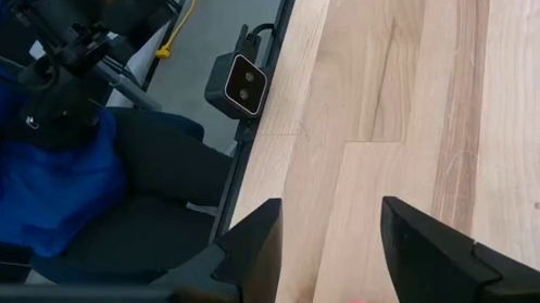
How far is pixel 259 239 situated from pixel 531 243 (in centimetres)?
18.2

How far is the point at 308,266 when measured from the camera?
251 mm

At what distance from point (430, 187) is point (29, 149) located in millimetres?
697

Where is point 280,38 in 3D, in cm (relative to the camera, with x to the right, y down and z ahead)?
(1.2, -11.6, 36.1)

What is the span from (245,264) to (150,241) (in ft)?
2.544

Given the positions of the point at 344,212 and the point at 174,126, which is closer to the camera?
the point at 344,212

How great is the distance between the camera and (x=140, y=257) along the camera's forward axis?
77.9cm

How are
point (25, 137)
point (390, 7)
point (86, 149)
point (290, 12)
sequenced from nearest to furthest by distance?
point (390, 7)
point (290, 12)
point (25, 137)
point (86, 149)

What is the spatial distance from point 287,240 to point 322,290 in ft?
0.153

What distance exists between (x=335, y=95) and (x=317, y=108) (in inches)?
0.73

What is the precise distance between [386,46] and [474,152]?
0.118 metres

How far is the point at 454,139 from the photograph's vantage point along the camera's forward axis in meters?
0.225

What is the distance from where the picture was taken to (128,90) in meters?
1.060

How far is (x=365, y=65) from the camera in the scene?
11.38 inches

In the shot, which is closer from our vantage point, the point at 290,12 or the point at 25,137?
the point at 290,12

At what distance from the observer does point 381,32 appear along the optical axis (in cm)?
29.3

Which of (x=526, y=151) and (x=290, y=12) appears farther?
(x=290, y=12)

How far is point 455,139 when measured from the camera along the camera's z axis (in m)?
0.225

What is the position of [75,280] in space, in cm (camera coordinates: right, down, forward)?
(-42.4, 28.3, 79.6)

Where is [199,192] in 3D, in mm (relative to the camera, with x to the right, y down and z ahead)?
(-162, 96, 833)

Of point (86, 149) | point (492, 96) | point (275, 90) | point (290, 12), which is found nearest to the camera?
point (492, 96)

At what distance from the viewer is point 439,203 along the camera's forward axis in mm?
216

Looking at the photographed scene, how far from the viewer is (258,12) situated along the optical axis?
1862mm
